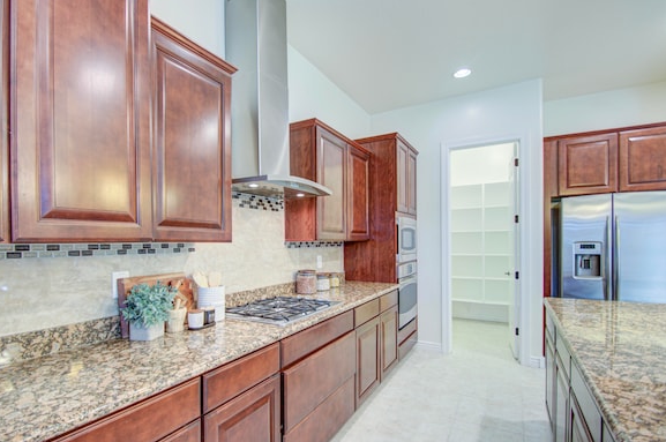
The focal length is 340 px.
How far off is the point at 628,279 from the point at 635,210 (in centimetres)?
65

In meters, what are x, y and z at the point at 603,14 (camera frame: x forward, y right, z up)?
(2.54, 1.95, 1.50)

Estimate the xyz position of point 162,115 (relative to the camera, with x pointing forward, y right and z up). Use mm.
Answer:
(1358, -705, 432)

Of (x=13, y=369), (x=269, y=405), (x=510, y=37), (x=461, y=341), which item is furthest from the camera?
(x=461, y=341)

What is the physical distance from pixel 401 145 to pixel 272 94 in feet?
6.00

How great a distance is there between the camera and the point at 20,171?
2.97 ft

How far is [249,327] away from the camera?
1663 millimetres

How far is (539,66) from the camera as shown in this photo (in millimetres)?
3277

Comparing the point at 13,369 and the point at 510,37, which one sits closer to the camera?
the point at 13,369

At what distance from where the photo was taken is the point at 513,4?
2.40 metres

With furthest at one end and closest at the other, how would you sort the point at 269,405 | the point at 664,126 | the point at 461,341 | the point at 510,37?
1. the point at 461,341
2. the point at 664,126
3. the point at 510,37
4. the point at 269,405

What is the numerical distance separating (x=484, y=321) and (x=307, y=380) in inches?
171

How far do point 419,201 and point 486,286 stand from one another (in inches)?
87.6

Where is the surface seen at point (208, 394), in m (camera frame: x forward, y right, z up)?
(1.20, -0.46, -0.63)

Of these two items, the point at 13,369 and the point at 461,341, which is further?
the point at 461,341

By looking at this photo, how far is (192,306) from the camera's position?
5.79 feet

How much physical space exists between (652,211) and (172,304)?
4.07 m

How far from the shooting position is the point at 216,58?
64.8 inches

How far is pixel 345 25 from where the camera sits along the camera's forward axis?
102 inches

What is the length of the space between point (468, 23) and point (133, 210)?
267cm

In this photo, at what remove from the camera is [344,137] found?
299cm

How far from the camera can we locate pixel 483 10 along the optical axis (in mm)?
2462

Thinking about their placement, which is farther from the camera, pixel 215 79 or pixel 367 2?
pixel 367 2
